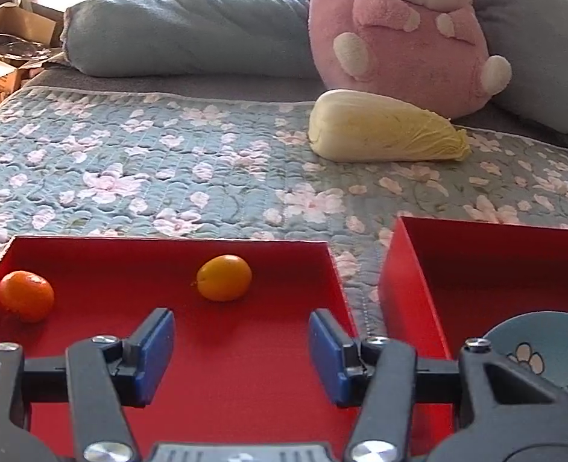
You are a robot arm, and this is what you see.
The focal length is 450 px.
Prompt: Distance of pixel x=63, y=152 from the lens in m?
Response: 0.480 meters.

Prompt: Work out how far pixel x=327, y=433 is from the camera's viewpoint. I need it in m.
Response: 0.235 meters.

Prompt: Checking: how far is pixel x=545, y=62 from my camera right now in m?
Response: 0.660 meters.

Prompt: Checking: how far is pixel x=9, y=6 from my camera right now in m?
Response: 1.626 meters.

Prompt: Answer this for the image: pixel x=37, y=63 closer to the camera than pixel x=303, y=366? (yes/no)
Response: No.

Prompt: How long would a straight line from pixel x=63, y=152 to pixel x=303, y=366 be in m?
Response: 0.384 meters.

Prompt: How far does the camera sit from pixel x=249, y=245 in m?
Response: 0.327 meters.

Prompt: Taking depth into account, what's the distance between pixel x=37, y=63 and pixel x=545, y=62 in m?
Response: 1.851 meters.

